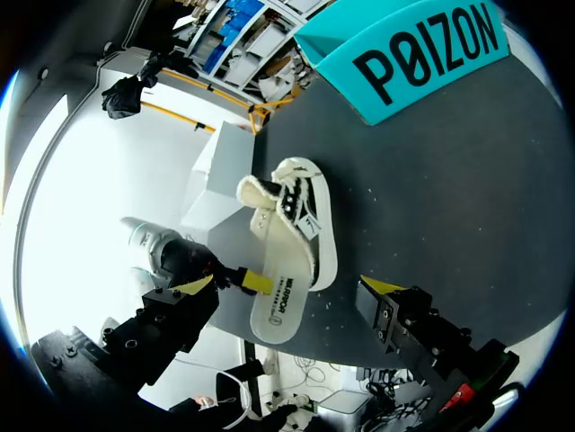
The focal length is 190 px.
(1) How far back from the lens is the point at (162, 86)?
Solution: 141.1 centimetres
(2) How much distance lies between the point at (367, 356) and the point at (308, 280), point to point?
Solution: 15.0 centimetres
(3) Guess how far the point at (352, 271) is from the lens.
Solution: 26.2 centimetres
